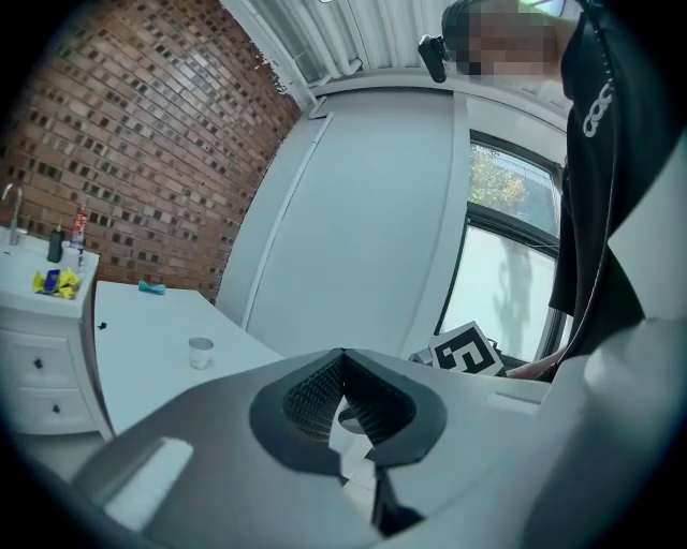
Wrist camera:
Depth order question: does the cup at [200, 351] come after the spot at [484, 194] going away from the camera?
no
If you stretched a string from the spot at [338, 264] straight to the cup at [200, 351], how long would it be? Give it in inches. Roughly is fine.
It's about 26 in.
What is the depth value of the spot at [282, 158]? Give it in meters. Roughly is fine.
Approximately 1.09 m.
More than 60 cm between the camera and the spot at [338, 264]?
yes
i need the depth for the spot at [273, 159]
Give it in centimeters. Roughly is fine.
112 cm from the camera.
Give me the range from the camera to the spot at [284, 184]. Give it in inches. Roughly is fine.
Depth: 40 in.
